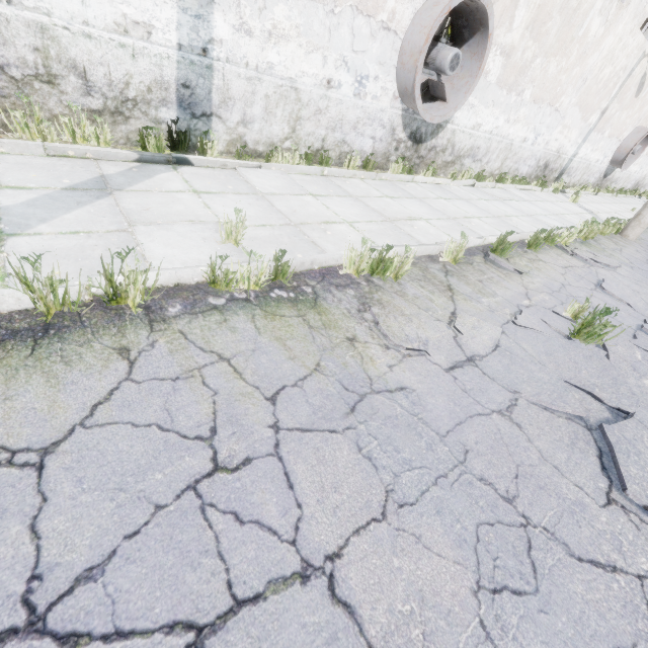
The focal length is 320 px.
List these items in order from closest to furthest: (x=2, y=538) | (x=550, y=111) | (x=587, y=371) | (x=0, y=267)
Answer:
(x=2, y=538), (x=0, y=267), (x=587, y=371), (x=550, y=111)

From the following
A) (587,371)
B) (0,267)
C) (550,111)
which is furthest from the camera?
(550,111)

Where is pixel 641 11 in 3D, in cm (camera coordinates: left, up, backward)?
(-1043, 1027, -1065)

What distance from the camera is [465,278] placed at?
15.3ft

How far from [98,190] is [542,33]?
1163 centimetres

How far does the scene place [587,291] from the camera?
5.64 metres

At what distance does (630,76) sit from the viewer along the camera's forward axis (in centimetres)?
1304

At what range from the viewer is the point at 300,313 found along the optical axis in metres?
3.04

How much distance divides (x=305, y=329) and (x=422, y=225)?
414 centimetres

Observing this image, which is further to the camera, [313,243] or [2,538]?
[313,243]

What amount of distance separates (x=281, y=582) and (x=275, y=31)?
23.1 ft

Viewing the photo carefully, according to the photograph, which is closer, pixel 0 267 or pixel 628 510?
pixel 628 510

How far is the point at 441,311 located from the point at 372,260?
3.32 ft

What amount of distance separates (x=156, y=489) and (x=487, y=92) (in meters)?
11.6

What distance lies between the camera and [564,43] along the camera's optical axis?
946 centimetres

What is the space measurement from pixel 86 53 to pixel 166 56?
1000 millimetres

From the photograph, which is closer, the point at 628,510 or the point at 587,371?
the point at 628,510

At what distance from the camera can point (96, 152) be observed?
4371 millimetres

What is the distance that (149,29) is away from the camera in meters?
4.41

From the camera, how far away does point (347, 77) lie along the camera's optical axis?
6.42m

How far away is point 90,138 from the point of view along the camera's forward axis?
468cm

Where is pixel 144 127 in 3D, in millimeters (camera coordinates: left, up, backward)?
(2726, 2987, -4914)

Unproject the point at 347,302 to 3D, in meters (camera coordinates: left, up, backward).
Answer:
(-0.25, 0.23, -3.40)
